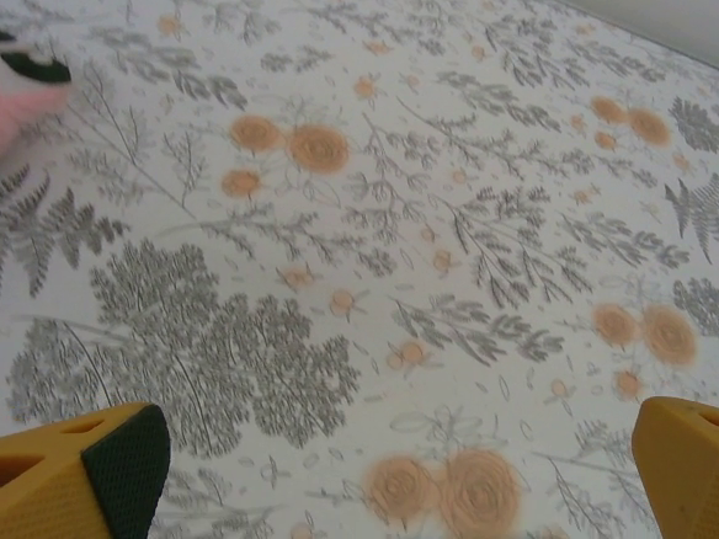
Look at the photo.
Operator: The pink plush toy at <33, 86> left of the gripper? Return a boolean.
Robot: true
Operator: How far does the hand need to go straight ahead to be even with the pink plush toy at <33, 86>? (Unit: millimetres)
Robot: 162 millimetres
